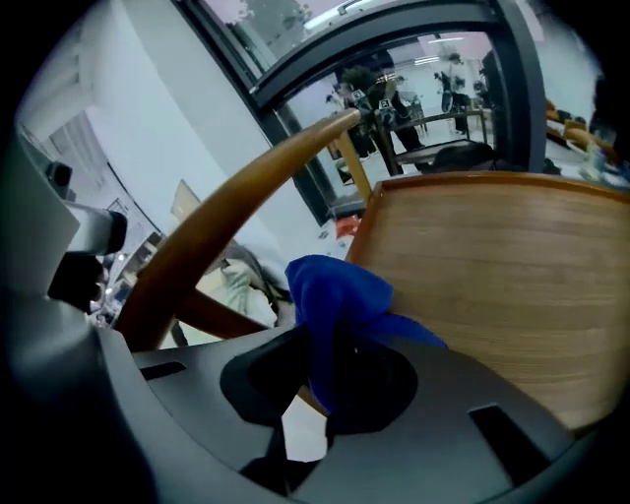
Can you tell how much farther the camera is from the blue cloth @ (335, 294) than from the wooden rail @ (227, 213) (mm)?

26 mm.

closest to cam between the spot at pixel (194, 296) and the spot at pixel (394, 282)?

The spot at pixel (194, 296).

From this vantage point, how far off is the spot at pixel (308, 214) (mm)?

699 mm.

Is the spot at pixel (294, 146) less than 70 mm away from where the picture was taken? True or false?

False.

Estimate depth: the spot at pixel (228, 152). Answer in mm.

376 mm.

The spot at pixel (299, 138) vs the spot at pixel (299, 113): is the first one farther from the camera? True or false?

False.

Give the 3D distance separating the wooden rail @ (227, 213) and the spot at pixel (228, 152). Answer in mm.

489 mm.

How long would a straight line from the blue cloth @ (335, 294) to the spot at pixel (299, 113) be (mm)?

925 mm.

